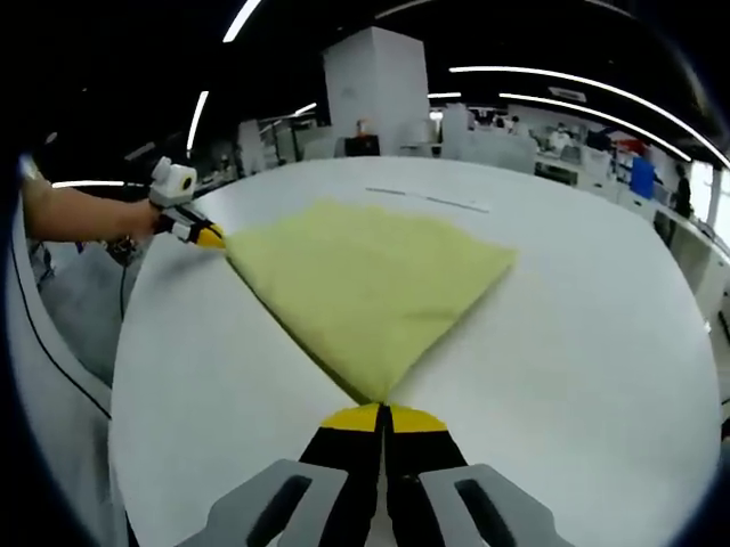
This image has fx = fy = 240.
Between pixel 486,280 and the white pillar at 375,91, the lens is nearest to pixel 486,280.
Going straight from the white pillar at 375,91 to pixel 222,377 covers 127 inches.
The depth of pixel 407,170 is 28 inches.
Of pixel 302,300 and pixel 222,377, the one nearer the lens is pixel 222,377.
The range from the camera to pixel 373,296 is 7 inches.
